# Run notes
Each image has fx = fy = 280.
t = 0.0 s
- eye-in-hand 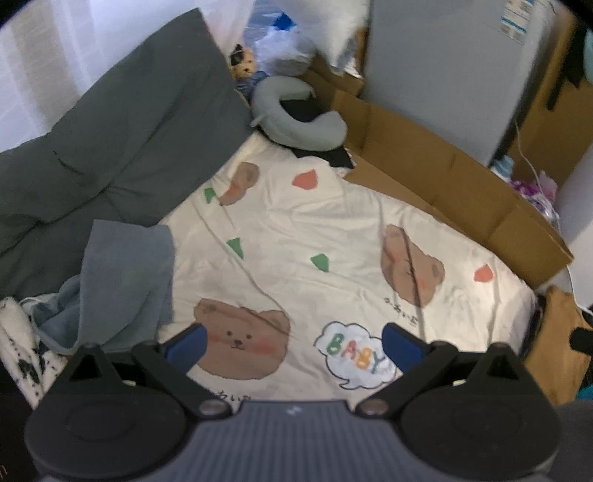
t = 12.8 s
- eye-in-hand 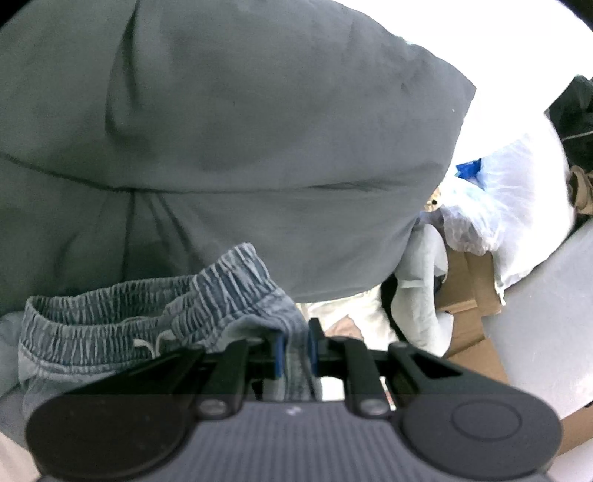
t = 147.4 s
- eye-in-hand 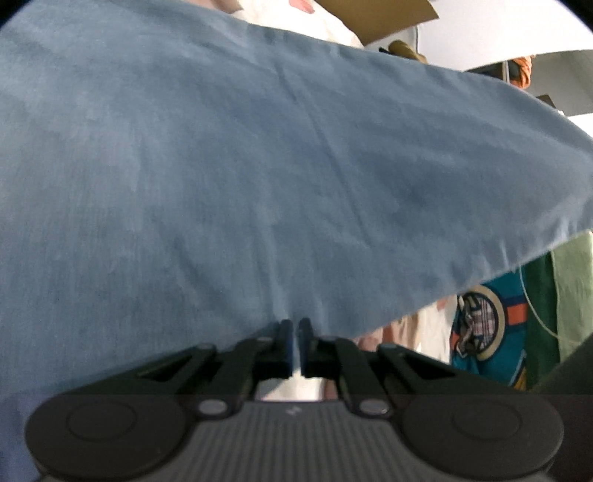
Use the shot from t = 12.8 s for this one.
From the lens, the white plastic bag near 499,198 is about 492 millimetres away.
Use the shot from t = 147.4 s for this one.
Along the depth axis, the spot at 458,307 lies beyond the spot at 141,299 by 387 millimetres.
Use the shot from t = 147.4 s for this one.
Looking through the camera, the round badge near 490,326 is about 421 millimetres away.
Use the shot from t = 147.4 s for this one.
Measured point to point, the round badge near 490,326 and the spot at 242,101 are 544 millimetres apart.
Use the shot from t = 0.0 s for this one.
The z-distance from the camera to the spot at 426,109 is 619 millimetres.
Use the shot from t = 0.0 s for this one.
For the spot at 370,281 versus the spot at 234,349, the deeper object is the spot at 370,281.
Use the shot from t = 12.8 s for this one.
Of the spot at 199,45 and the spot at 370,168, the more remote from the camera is the spot at 370,168.
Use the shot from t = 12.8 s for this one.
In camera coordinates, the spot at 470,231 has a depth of 493 millimetres.
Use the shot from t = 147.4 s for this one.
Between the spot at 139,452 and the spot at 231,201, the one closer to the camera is the spot at 139,452.
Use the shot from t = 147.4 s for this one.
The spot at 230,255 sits 131 millimetres from the camera.
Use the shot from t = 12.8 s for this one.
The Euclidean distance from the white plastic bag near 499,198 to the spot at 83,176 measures 722 millimetres.
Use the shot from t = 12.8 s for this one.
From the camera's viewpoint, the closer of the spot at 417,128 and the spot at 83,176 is the spot at 83,176.
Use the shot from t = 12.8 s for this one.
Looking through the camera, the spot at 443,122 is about 293 millimetres away.
